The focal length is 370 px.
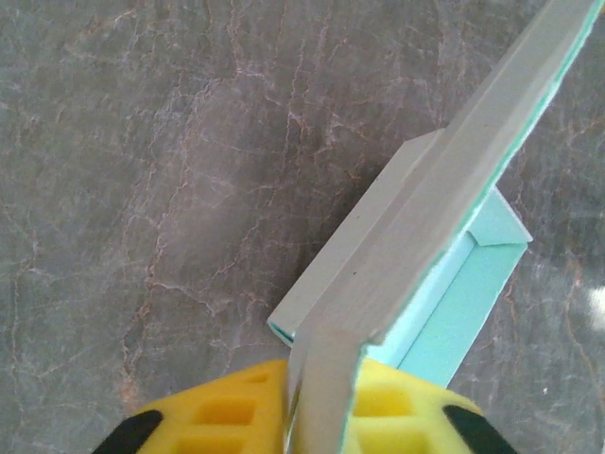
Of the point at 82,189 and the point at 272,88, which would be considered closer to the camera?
the point at 82,189

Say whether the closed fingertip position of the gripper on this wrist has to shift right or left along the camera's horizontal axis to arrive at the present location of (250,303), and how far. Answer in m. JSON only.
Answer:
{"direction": "left", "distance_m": 0.031}

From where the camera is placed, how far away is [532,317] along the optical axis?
301mm

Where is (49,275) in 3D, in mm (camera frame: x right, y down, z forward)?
(-133, 26, 197)

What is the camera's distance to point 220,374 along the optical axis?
8.63 inches

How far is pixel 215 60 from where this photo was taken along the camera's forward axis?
0.241 m

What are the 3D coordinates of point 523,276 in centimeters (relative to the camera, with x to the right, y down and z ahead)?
(18.5, 4.0, 30.3)

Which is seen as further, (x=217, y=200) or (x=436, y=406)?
(x=217, y=200)

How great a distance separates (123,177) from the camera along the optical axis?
0.705 ft

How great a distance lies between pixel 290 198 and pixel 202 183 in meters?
0.057

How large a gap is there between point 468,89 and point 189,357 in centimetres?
29.5

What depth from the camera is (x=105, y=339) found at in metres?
0.202

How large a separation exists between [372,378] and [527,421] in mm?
294

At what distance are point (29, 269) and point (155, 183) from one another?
79 millimetres

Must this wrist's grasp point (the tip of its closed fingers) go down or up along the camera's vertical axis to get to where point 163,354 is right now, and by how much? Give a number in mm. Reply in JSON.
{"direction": "down", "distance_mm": 37}

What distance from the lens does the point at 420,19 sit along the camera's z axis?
301 millimetres

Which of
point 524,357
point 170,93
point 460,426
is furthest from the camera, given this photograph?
point 524,357

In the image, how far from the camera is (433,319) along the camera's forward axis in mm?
262

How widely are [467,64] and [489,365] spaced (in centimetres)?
24.4

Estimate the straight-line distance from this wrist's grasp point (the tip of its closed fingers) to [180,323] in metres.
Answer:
0.142

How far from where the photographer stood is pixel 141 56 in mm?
226

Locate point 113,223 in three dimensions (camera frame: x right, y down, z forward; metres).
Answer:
(-0.105, -0.002, 0.210)

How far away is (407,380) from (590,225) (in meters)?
0.361

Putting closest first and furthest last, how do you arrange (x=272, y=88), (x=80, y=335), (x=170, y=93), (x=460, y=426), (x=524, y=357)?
(x=460, y=426) < (x=80, y=335) < (x=170, y=93) < (x=272, y=88) < (x=524, y=357)

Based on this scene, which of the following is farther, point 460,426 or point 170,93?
point 170,93

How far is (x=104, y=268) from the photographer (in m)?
0.206

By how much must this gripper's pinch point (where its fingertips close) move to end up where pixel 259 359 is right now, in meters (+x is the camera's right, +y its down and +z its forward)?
(-0.025, 0.046, 0.134)
